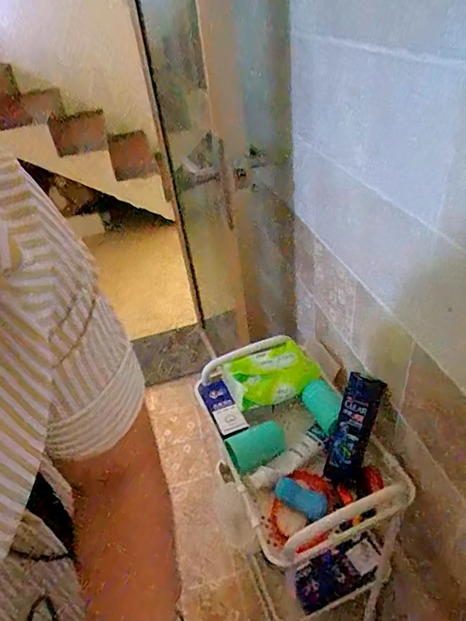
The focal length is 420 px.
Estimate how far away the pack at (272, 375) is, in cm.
77.7
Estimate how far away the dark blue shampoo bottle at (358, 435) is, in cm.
66.5
